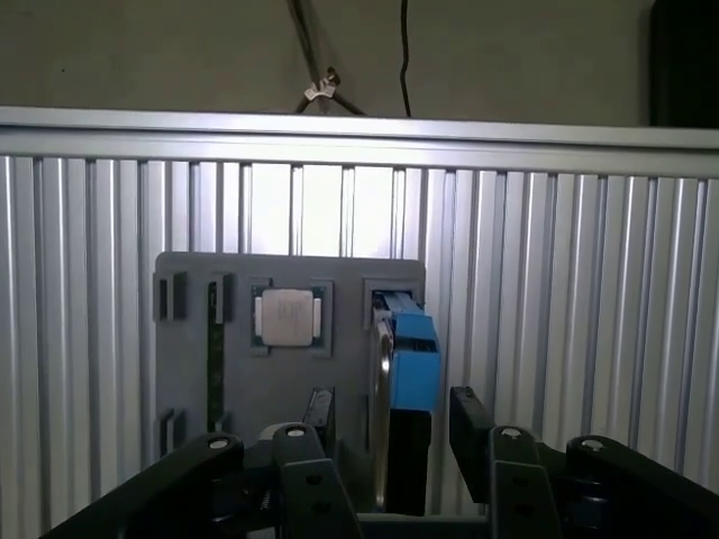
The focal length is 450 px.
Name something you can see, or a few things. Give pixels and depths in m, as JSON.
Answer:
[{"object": "disk", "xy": [408, 371], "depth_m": 0.192}]

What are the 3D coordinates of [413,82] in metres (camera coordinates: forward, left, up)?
(1.092, -0.132, 0.475)

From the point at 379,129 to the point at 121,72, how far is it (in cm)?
104.8

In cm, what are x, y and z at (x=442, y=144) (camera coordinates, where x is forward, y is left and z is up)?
(34.2, -6.3, 10.1)

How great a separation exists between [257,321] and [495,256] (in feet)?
0.623

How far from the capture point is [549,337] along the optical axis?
0.351 meters

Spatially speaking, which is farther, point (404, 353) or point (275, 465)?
point (404, 353)

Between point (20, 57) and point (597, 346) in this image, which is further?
point (20, 57)

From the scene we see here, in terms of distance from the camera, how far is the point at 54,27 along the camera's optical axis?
1091 millimetres

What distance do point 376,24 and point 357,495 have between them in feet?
3.537

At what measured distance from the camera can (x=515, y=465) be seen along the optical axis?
0.305ft

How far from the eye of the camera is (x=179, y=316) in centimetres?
32.6

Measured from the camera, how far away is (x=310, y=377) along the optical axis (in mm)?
343

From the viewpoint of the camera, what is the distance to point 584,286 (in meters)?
0.349

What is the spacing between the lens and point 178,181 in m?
0.339

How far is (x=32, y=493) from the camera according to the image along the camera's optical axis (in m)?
0.356

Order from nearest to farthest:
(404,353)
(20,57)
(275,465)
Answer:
(275,465) < (404,353) < (20,57)

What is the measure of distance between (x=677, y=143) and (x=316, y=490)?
389mm
